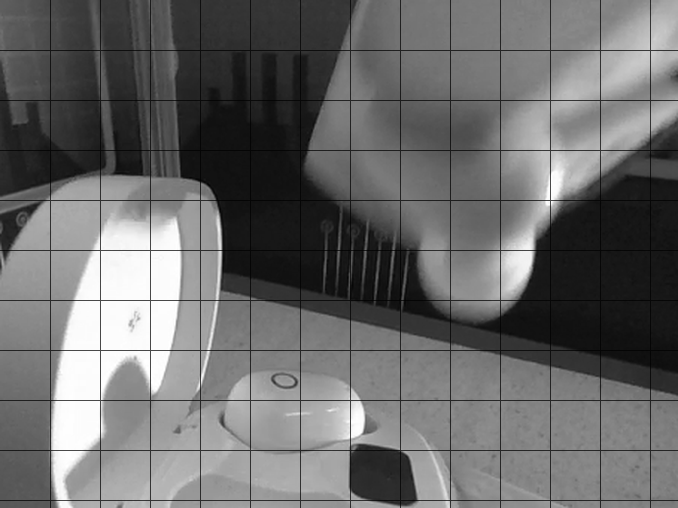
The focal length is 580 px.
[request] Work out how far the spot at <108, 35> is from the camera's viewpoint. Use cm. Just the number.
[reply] 70.5
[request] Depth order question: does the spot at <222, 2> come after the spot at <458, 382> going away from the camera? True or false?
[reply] True
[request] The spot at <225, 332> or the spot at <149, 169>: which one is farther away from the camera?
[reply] spot at <149, 169>
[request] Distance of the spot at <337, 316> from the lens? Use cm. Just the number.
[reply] 73.8
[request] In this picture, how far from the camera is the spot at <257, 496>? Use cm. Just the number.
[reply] 6.7
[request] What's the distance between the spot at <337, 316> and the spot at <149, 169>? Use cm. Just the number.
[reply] 33.6
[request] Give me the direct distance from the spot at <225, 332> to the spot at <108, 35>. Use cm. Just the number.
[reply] 39.5
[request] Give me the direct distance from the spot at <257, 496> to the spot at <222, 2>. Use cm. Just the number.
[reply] 74.2
